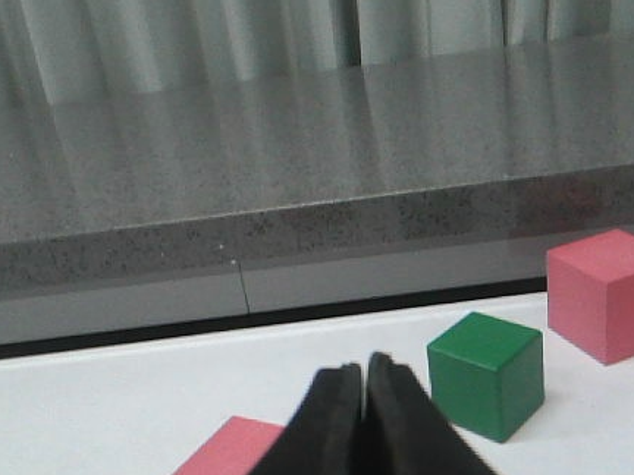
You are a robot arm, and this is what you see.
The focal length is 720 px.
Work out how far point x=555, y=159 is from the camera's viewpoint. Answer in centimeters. 52.4 cm
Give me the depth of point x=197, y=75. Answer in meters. 1.085 m
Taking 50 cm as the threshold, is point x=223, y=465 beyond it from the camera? no
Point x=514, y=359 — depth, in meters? 0.383 m
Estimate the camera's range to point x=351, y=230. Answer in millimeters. 518 mm
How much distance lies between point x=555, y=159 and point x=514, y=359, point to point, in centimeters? 20.0 cm
